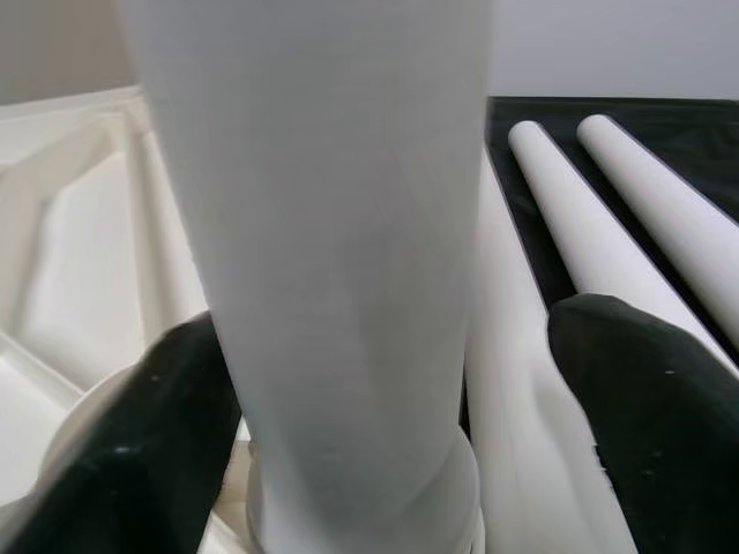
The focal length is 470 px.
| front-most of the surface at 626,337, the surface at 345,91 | The surface at 345,91 |
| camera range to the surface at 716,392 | 0.061 m |
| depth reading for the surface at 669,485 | 0.060 m |
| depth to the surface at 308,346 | 0.056 m |
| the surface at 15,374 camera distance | 0.185 m |
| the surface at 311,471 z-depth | 0.068 m |
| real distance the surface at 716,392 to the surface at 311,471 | 0.056 m |
